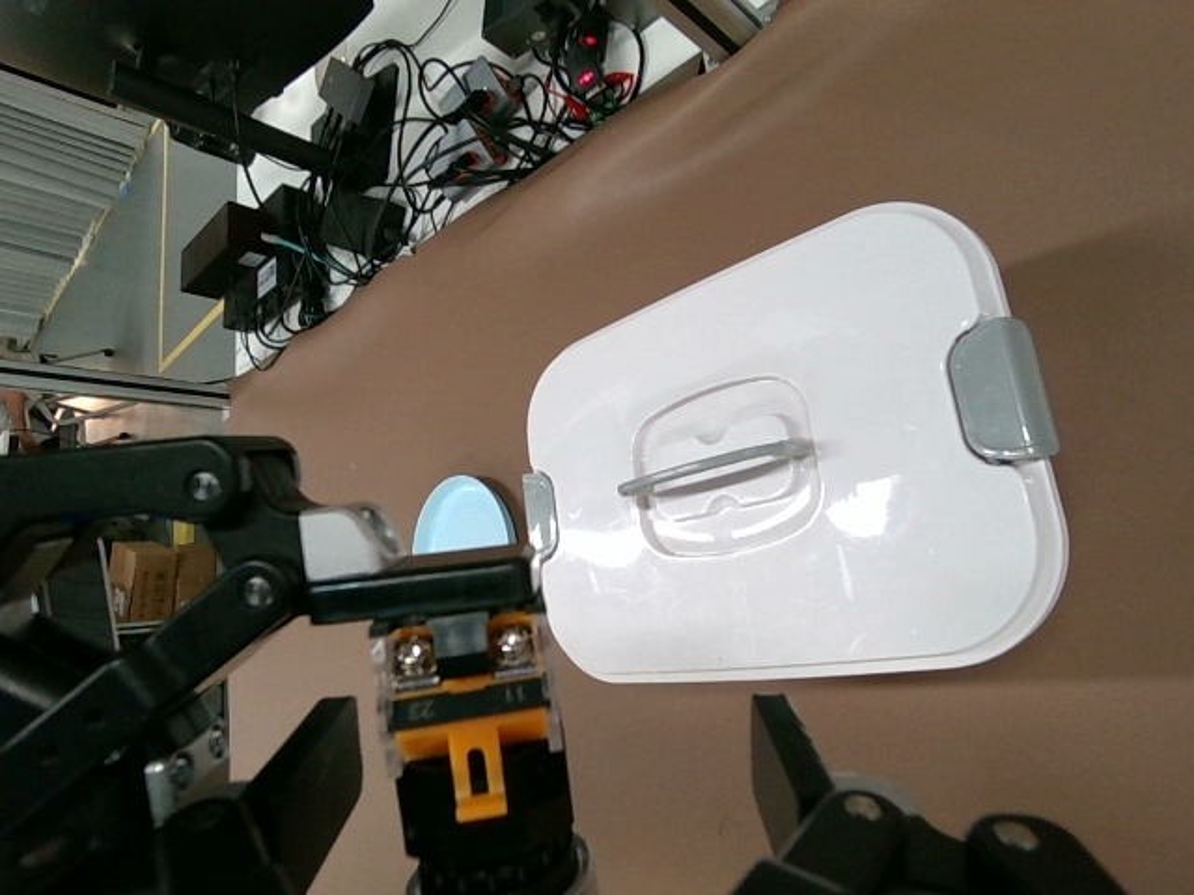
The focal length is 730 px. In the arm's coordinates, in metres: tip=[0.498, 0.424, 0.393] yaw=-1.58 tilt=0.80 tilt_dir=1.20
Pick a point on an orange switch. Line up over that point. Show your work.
Orange switch: pixel (467, 718)
Where the gripper would land: (933, 627)
Gap right in the image ≈ 0.019 m, ignoring height (the point only appears left of the landing spot because of the viewpoint)
Gap up in the image ≈ 0.007 m, ignoring height (the point only appears below the landing spot because of the viewpoint)
Image right, in the arm's axes = (cos(yaw), sin(yaw)) = (cos(-1.58), sin(-1.58)) = (-0.009, -1.000)
Image up, in the arm's axes = (-sin(yaw), cos(yaw)) = (1.000, -0.009)
Move = gap right × image right + gap up × image up = 0.019 × (-0.009, -1.000) + 0.007 × (1.000, -0.009) = (0.007, -0.019) m
Goal = tip + move = (0.498, 0.424) + (0.007, -0.019) = (0.505, 0.405) m
Distance to move = √(0.007² + (-0.019)²) = 0.02025 m
Lined up already (within 0.02 m)? 0.02025 ≥ 0.02, so no
